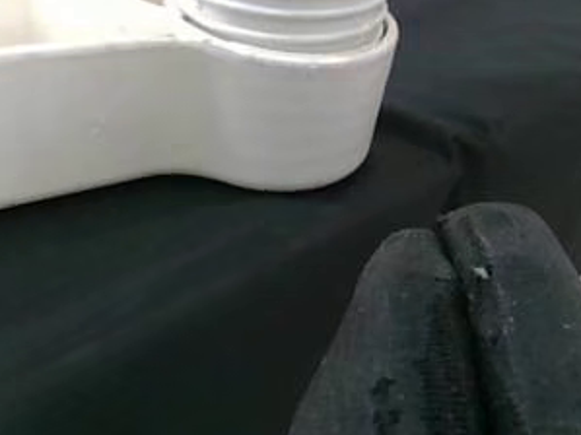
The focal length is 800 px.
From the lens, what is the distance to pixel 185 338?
198 mm

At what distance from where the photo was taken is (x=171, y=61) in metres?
0.198

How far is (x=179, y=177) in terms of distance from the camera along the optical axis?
223mm

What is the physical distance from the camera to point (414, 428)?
0.202ft

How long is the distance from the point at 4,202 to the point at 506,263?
148 millimetres

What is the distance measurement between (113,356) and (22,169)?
0.162 feet

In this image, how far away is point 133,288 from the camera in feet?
0.627

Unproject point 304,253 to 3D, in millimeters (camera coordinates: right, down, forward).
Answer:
(5, 10, 220)

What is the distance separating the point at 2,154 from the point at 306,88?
0.078 meters

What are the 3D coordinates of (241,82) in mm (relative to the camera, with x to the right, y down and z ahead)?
(-12, -35, 207)

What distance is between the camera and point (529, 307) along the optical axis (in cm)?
6.8

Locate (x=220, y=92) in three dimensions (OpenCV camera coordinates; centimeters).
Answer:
(-1.7, -3.3, 20.8)

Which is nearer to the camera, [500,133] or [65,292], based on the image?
[65,292]

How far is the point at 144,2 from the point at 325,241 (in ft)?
0.263

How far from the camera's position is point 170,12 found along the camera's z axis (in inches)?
8.36

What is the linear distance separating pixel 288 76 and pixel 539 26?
7.73 inches

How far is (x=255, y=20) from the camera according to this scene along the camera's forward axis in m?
0.208

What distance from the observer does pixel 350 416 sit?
0.064 meters
